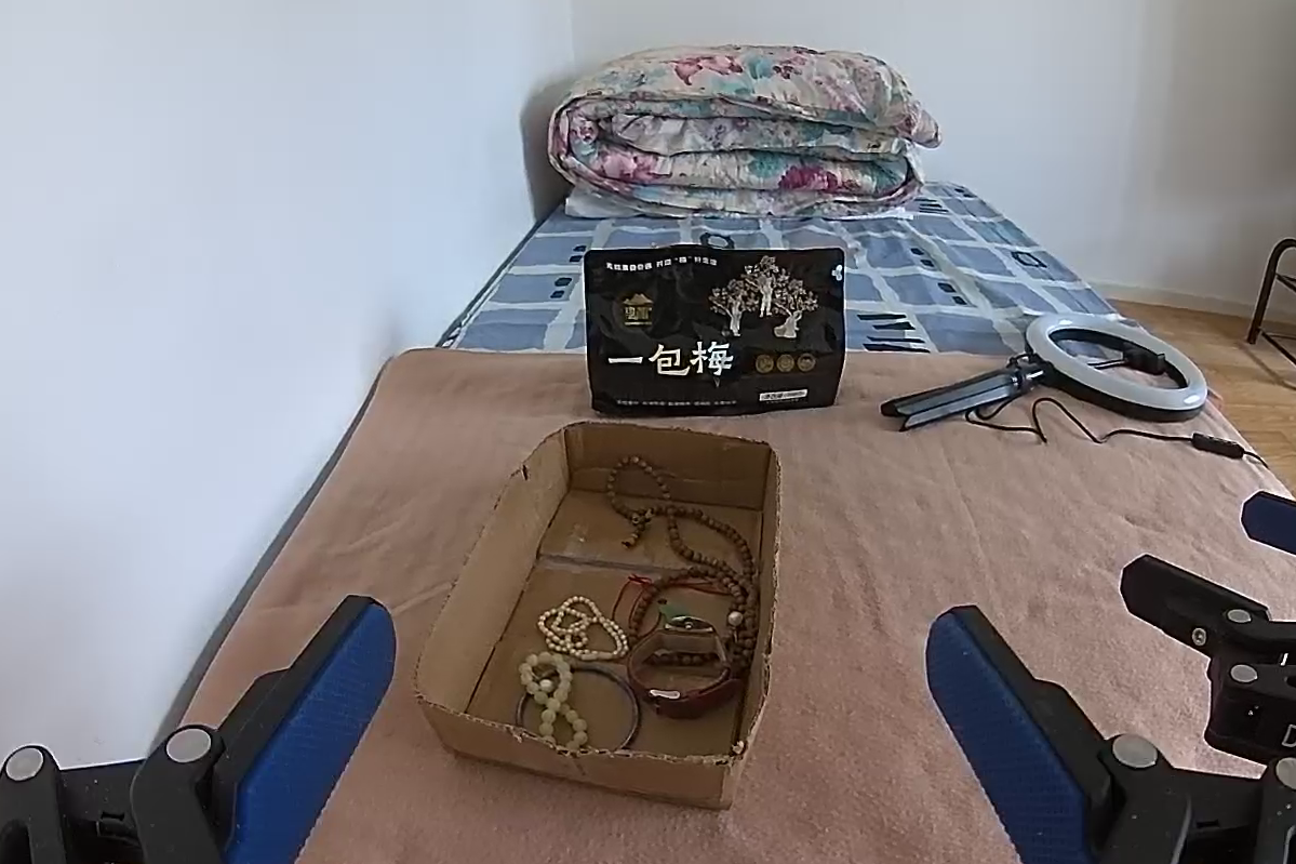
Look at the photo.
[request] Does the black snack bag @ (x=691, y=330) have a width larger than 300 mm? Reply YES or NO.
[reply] NO.
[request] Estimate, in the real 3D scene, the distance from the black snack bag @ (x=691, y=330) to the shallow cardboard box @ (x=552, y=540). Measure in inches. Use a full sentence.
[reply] The shallow cardboard box @ (x=552, y=540) lies at a distance from the black snack bag @ (x=691, y=330) of about 8.9 in.
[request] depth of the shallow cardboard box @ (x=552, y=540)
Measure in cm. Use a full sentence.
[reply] The camera is separated from the shallow cardboard box @ (x=552, y=540) by 47.1 cm.
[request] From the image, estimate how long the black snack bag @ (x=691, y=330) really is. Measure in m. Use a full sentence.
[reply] In real life, the black snack bag @ (x=691, y=330) is about 0.232 m long.
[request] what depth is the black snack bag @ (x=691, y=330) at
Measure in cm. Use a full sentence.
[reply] The distance between the lens and the black snack bag @ (x=691, y=330) is 58.6 cm.
